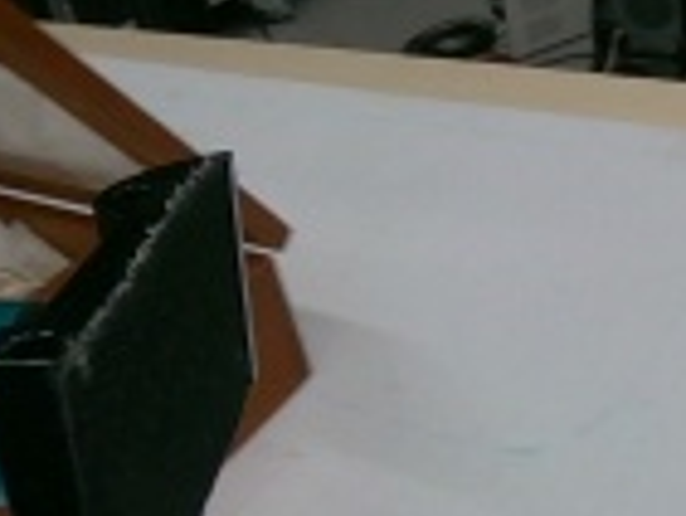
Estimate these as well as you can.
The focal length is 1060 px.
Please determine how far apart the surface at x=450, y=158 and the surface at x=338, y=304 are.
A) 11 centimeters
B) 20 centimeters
A
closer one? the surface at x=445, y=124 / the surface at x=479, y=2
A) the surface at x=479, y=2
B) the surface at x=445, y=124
B
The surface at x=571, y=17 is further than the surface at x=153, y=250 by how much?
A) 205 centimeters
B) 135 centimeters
A
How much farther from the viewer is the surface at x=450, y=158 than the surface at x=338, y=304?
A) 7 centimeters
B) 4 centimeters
A
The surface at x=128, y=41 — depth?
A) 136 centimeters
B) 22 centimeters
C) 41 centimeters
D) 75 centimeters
D
